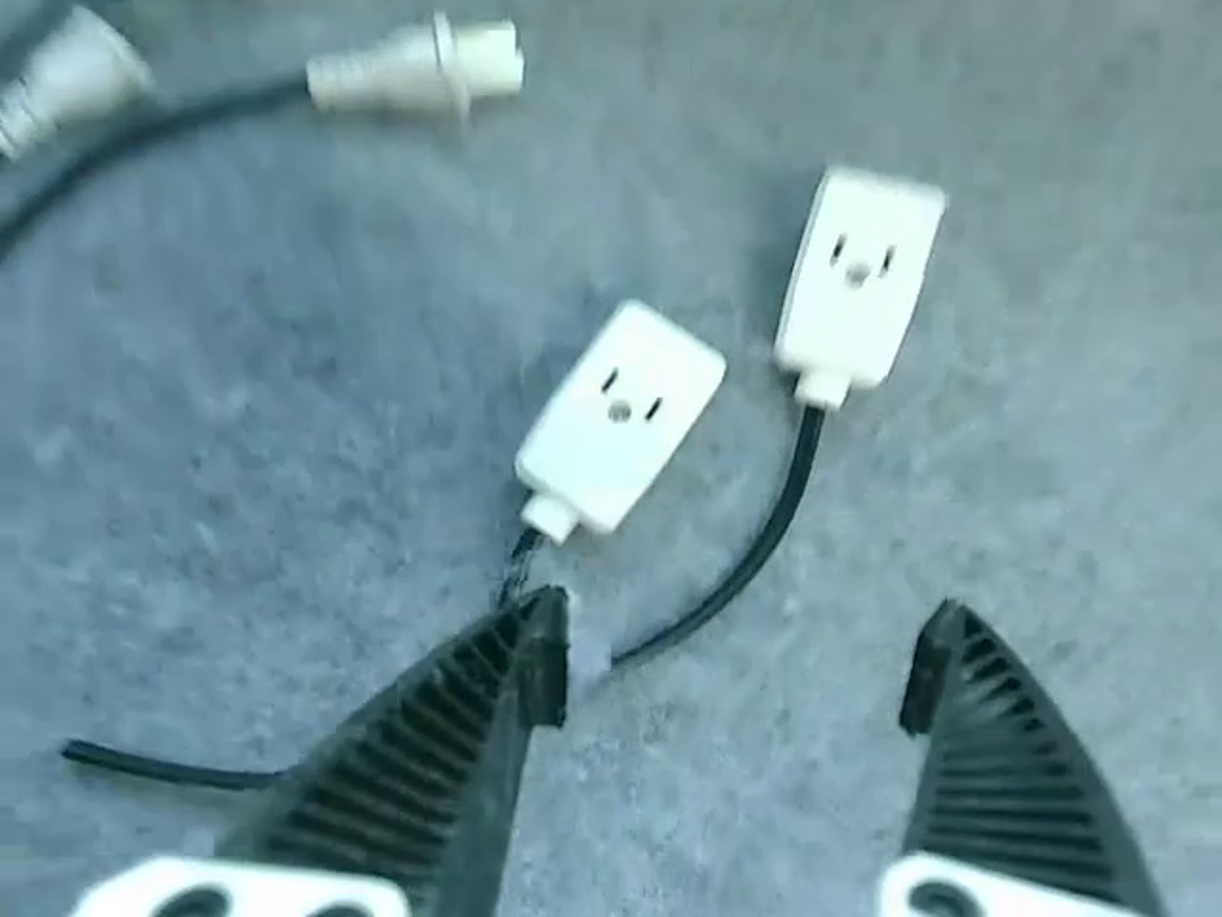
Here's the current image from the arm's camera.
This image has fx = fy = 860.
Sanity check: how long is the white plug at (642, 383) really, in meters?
around 0.062 meters
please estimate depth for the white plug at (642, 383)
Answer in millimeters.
About 212 millimeters.
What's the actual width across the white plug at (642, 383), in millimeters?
Probably around 32 millimeters.
